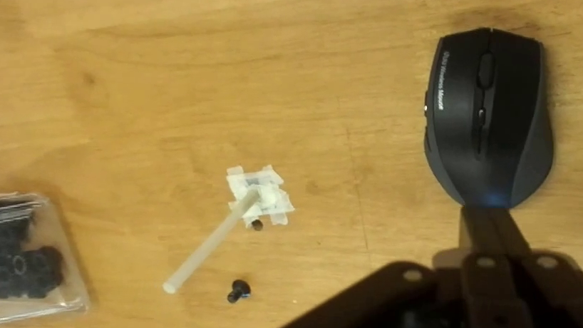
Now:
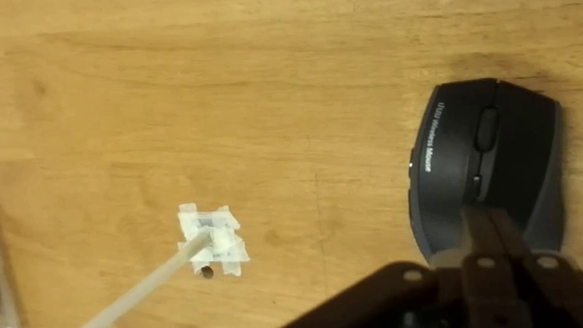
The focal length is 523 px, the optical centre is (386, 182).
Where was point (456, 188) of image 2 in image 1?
[465, 122]
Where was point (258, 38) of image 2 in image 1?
[286, 16]
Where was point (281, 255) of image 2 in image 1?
[321, 202]
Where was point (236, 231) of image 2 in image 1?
[281, 186]
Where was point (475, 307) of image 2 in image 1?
on the gripper
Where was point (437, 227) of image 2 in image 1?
[454, 160]
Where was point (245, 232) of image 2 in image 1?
[288, 185]
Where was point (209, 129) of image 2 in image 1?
[248, 100]
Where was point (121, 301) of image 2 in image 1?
[199, 249]
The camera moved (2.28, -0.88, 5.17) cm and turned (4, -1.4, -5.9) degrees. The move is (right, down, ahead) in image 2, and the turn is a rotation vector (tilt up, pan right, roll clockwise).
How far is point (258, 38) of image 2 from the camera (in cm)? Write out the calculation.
Match in image 1: (286, 16)
Lens distortion: small
With the camera's turn undone = (286, 16) rotated by (-4, 1.4, 5.9) degrees = (316, 47)
Shift in x = 316 - 258 = 58 px
Pixels from centre = 316 - 386 = -70 px
Depth = (focal length * move right - pixels from centre * move ahead) / shift = (523 * 2.28 - (-70) * 5.17) / 58 = (1192.44 - (-361.9)) / 58 = 1554.34 / 58 = 26.8 cm
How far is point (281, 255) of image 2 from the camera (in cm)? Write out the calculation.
Match in image 1: (321, 202)
Lens distortion: small
With the camera's turn undone = (321, 202) rotated by (-4, 1.4, 5.9) degrees = (330, 232)
Shift in x = 330 - 281 = 49 px
Pixels from centre = 330 - 386 = -56 px
Depth = (focal length * move right - pixels from centre * move ahead) / shift = (523 * 2.28 - (-56) * 5.17) / 49 = (1192.44 - (-289.52)) / 49 = 1481.96 / 49 = 30.2 cm
